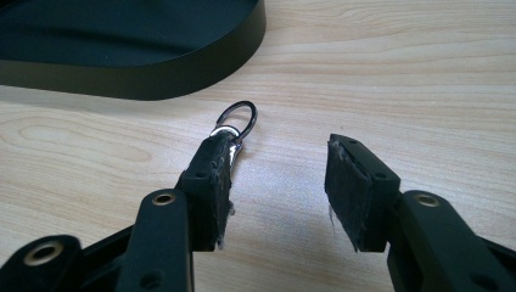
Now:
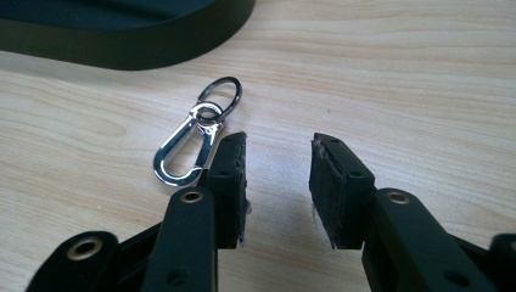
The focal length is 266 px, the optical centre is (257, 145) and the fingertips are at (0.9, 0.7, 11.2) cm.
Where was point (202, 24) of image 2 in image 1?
[218, 55]
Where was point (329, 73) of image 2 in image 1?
[340, 91]
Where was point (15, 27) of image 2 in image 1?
[55, 69]
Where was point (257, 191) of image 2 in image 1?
[275, 208]
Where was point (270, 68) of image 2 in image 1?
[283, 90]
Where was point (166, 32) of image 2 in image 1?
[185, 64]
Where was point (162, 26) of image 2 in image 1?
[182, 58]
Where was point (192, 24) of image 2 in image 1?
[209, 55]
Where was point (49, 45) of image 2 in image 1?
[82, 82]
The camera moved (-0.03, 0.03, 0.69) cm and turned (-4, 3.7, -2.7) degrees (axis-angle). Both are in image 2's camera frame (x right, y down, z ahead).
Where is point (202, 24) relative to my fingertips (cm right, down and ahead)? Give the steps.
In image 1: (218, 55)
Lens distortion: small
Without the rotation = (218, 55) rotated by (4, -3.7, 2.7) degrees = (204, 30)
Disparity in y = 30 - 24 = 6 px, too small to triangulate
Depth ≈ 15.2 cm
Right of the camera = (x - centre x) * depth / focal length = (202 - 257) * 15.2 / 266 = -3.1 cm
Down from the camera = (y - centre y) * depth / focal length = (24 - 145) * 15.2 / 266 = -6.9 cm
From the fingertips = (right, down, depth) - fingertips = (-3.1, -6.9, 15.2) - (0.9, 0.7, 11.2) = (-4.0, -7.6, 4.0) cm
If I closed now, would that point be between the fingertips? no
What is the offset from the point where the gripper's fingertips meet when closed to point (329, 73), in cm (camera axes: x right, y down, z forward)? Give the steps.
In image 1: (340, 91)
Lens distortion: small
Without the rotation = (340, 91) rotated by (4, -3.7, 2.7) degrees = (326, 76)
Disparity in x = 326 - 329 = -3 px, too small to triangulate
Depth ≈ 15.8 cm
Right of the camera = (x - centre x) * depth / focal length = (329 - 257) * 15.8 / 266 = 4.3 cm
Down from the camera = (y - centre y) * depth / focal length = (73 - 145) * 15.8 / 266 = -4.3 cm
From the fingertips = (right, down, depth) - fingertips = (4.3, -4.3, 15.8) - (0.9, 0.7, 11.2) = (3.4, -5.0, 4.6) cm
If I closed now, would that point be between the fingertips? no
